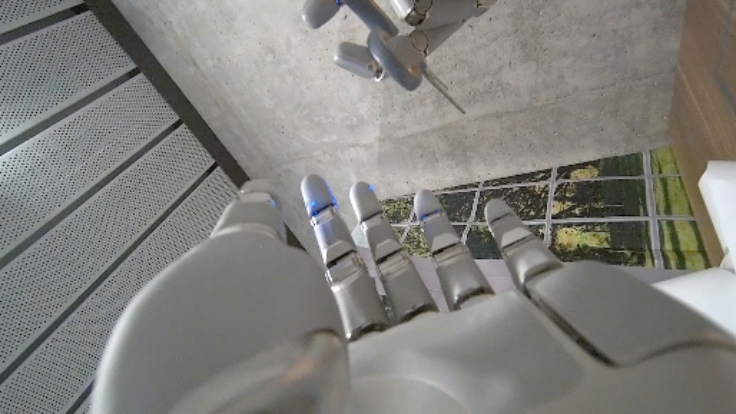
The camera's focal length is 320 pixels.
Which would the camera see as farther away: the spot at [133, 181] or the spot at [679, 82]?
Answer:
spot at [133, 181]
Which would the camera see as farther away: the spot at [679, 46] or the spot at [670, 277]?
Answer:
spot at [679, 46]
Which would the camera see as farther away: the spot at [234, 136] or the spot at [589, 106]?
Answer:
spot at [234, 136]
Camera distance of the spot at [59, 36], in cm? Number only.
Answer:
109.2
